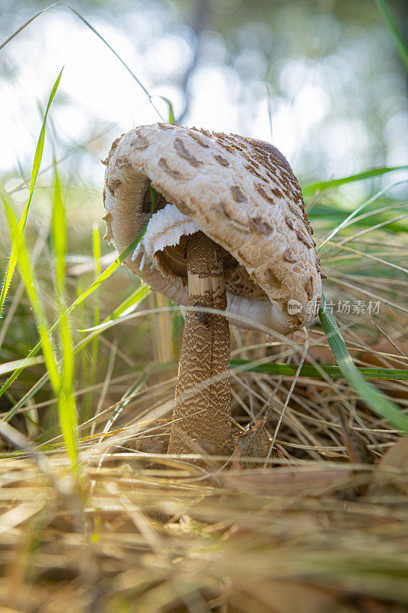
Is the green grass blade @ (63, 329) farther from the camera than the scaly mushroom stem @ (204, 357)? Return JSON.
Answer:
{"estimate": false}
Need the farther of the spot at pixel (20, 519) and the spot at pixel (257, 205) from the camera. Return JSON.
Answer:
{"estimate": "spot at pixel (257, 205)"}
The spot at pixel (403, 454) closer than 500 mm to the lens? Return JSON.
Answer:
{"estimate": true}
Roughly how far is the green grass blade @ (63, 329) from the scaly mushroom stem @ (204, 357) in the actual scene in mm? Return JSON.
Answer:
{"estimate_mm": 94}
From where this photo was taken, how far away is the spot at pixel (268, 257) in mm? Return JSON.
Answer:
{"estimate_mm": 213}
